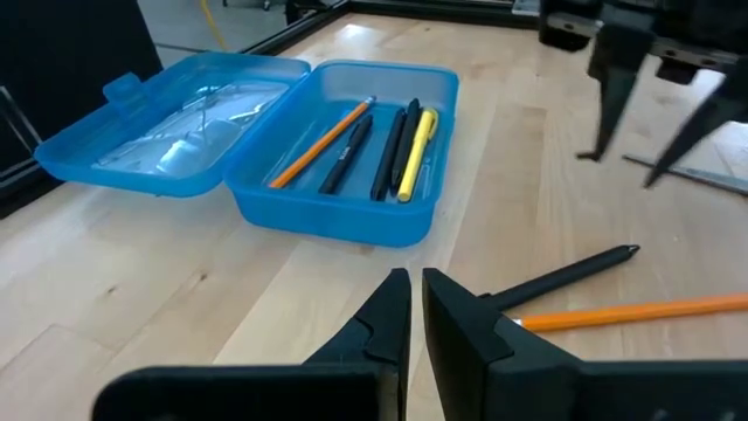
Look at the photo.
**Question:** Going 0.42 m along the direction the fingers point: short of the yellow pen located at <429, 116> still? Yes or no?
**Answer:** No.

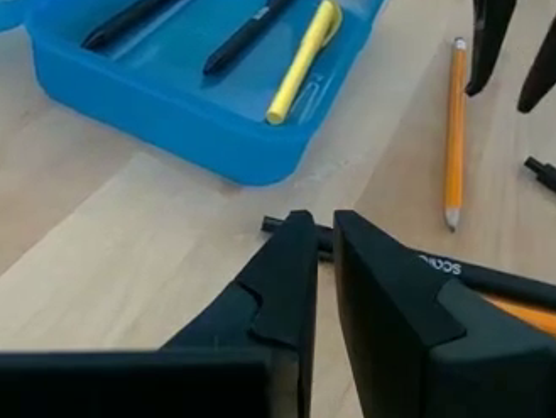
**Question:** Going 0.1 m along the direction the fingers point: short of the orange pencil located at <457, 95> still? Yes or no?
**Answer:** Yes.

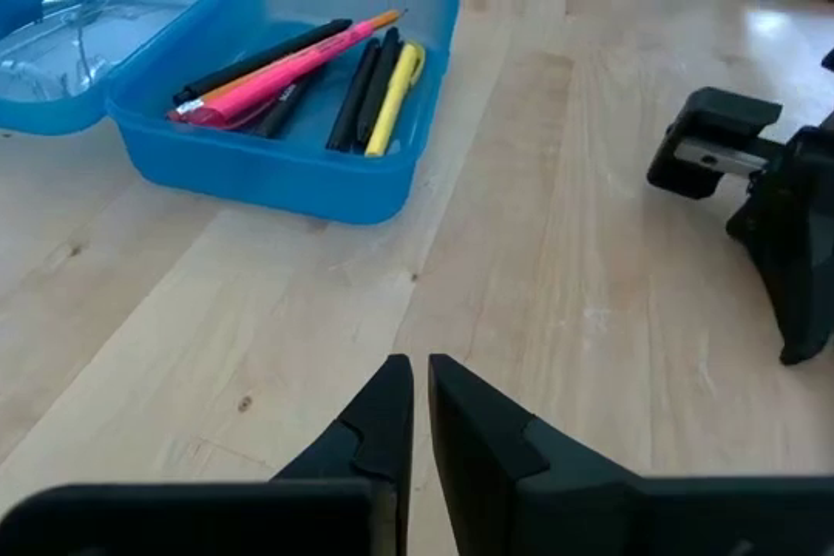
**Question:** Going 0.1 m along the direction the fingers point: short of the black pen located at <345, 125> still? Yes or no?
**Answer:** Yes.

